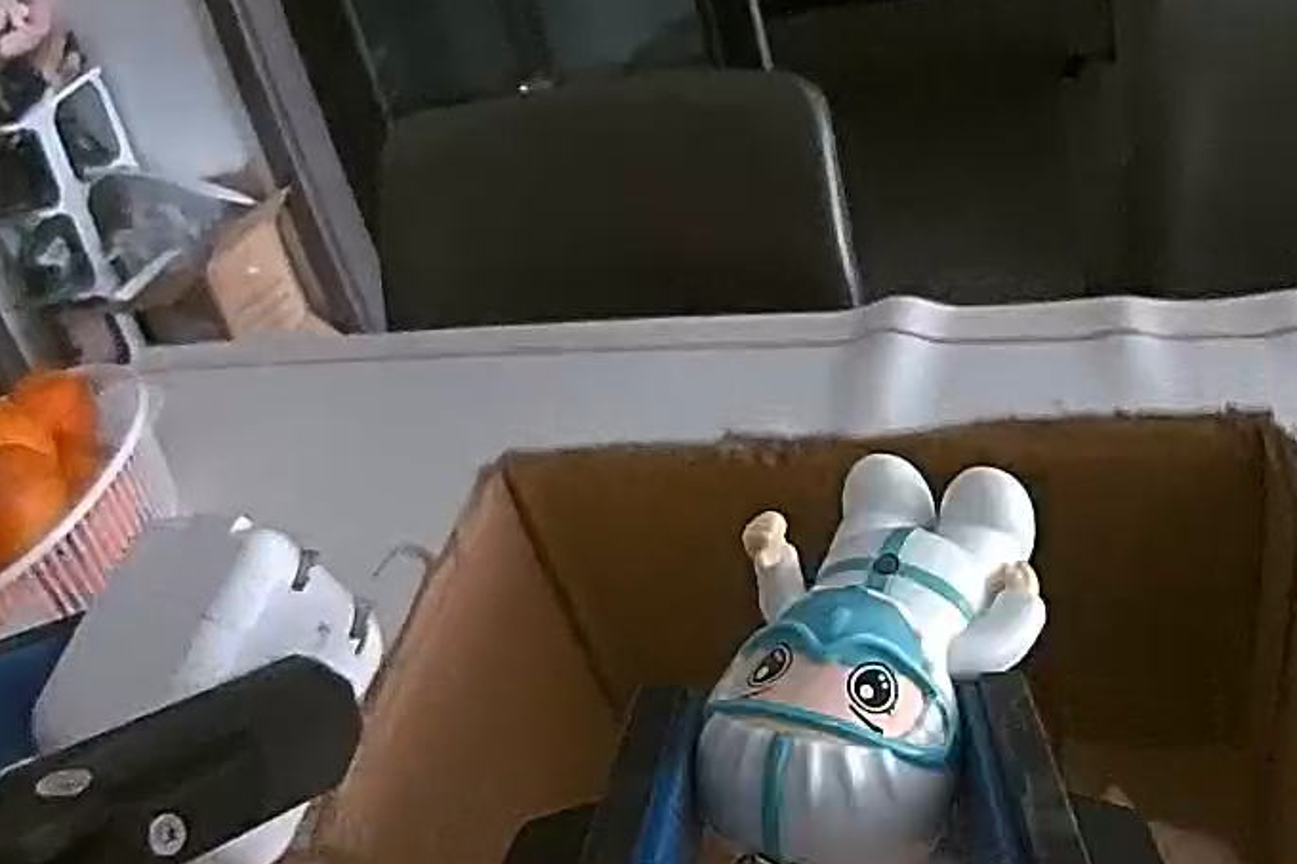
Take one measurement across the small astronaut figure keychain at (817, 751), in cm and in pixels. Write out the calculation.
Physical size ≈ 2.4 cm
Edges: (705, 711), (950, 798)
Size in the image = sqrt((950 - 705)^2 + (798 - 711)^2) = 260 px
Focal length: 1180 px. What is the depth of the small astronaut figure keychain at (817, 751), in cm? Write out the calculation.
Distance from the camera = focal length * physical size / size in the image = 1180 * 2.4 / 260 = 10.9 cm
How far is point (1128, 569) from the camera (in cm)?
33.0
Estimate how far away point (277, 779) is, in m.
0.13
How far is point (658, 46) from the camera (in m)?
1.62
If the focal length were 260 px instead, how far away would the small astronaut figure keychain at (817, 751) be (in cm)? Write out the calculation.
Distance from the camera = focal length * physical size / size in the image = 260 * 2.4 / 260 = 2.4 cm
